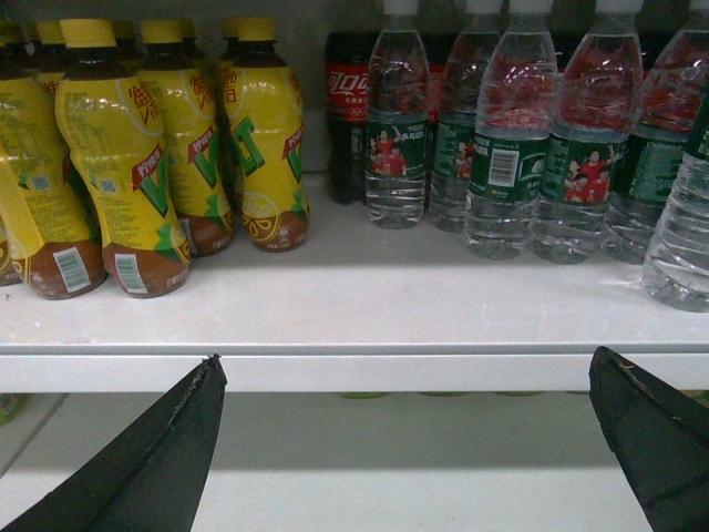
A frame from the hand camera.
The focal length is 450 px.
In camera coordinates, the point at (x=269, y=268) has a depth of 16 in.
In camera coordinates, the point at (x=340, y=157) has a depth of 20 in.
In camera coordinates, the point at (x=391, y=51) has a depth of 16 in.
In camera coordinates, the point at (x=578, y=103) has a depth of 14 in.
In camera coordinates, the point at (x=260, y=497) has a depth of 19 in.
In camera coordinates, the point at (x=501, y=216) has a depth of 16 in.
